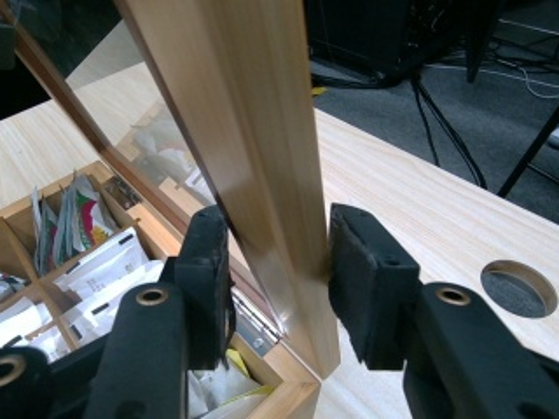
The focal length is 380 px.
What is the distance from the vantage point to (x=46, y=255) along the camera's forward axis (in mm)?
227

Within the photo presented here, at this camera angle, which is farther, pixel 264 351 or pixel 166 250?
pixel 166 250

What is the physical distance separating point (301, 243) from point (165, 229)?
0.174m

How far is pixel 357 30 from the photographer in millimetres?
1576

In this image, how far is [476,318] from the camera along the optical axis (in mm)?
64

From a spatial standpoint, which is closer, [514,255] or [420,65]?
[514,255]

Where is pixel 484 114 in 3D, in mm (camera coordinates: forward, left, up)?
(1566, -804, 376)

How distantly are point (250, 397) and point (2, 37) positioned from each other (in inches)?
8.64

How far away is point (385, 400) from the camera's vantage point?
0.794ft

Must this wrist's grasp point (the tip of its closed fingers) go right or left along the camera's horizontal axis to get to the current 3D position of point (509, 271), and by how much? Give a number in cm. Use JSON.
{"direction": "right", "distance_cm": 18.4}

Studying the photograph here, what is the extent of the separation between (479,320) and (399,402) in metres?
0.209

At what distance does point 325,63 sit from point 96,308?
1.763 m

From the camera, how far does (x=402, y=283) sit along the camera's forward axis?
0.242 feet

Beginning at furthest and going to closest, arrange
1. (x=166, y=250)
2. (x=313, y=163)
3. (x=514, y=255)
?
(x=514, y=255) > (x=166, y=250) > (x=313, y=163)

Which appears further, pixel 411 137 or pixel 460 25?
pixel 460 25

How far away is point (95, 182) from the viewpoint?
27.5cm

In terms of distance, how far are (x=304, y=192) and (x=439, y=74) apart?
1955 mm

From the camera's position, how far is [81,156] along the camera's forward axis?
1.333 feet

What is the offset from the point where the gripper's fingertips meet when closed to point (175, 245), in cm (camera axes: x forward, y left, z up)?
(11.5, 6.2, -1.6)

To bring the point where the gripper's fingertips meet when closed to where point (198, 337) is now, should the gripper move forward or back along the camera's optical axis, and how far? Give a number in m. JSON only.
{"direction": "back", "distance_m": 0.041}

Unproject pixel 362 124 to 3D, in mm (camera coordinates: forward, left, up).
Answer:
(1525, -322, 333)

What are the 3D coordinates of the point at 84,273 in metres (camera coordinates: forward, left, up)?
(0.223, 0.120, -0.039)

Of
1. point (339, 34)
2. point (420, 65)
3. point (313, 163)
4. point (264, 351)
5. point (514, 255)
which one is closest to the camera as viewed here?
point (313, 163)

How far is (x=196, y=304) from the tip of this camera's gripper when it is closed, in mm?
46

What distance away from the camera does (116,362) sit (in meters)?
0.051

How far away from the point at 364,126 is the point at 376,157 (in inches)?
46.05

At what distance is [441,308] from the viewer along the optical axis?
0.066 metres
